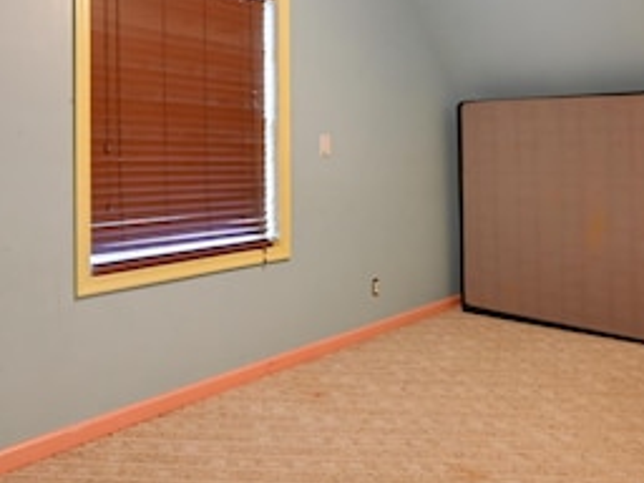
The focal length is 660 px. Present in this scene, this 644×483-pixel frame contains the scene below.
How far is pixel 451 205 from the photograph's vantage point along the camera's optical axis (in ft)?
15.3

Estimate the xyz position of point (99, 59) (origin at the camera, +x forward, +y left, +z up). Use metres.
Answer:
(2.73, 0.90, 0.77)

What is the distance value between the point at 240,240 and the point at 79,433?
1.05m

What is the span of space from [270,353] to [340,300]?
548 mm

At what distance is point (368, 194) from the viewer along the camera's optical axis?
398cm

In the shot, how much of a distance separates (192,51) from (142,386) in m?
1.49

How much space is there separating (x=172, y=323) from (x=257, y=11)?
5.16 feet

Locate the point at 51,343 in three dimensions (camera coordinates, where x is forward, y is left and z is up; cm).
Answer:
(275, 100, -35)

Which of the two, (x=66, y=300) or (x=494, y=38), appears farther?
(x=494, y=38)

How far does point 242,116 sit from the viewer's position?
3345 millimetres

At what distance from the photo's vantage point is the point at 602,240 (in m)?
3.87

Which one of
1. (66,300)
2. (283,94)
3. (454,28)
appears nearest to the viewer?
(66,300)

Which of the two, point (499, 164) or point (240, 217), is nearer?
point (240, 217)

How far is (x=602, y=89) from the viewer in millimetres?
3849

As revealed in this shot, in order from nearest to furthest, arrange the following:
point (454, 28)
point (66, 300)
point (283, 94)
point (66, 300) < point (283, 94) < point (454, 28)

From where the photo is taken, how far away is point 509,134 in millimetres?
4191

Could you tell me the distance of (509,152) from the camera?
13.8 ft

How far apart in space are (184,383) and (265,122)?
1.30m

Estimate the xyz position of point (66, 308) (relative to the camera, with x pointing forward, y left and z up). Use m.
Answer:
(2.77, 0.96, -0.22)

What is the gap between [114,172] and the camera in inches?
113

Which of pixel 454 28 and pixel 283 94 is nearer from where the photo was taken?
pixel 283 94

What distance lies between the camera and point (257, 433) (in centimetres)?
288

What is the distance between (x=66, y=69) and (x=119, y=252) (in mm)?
802
